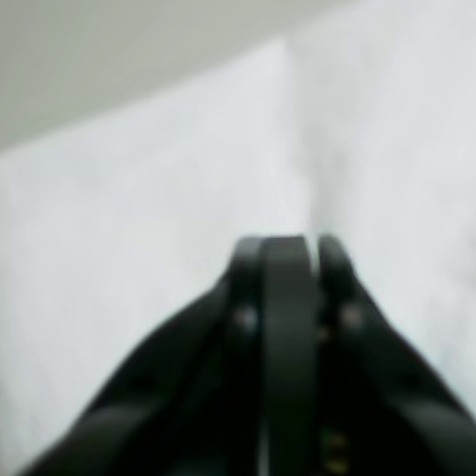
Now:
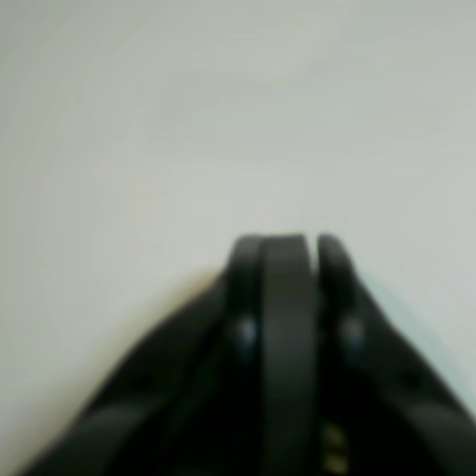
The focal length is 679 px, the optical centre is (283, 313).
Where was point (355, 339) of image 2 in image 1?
on the gripper
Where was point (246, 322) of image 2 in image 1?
on the gripper
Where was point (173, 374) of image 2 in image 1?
on the gripper
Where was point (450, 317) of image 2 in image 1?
out of view
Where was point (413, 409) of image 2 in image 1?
on the gripper
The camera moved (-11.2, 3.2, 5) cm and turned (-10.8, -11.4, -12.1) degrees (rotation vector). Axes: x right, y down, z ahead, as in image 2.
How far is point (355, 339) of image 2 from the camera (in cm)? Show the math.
In image 1: it moves with the camera, so can't triangulate
Depth ≈ 9.5 cm
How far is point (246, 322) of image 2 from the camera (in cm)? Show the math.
In image 1: it moves with the camera, so can't triangulate
Depth ≈ 10.0 cm
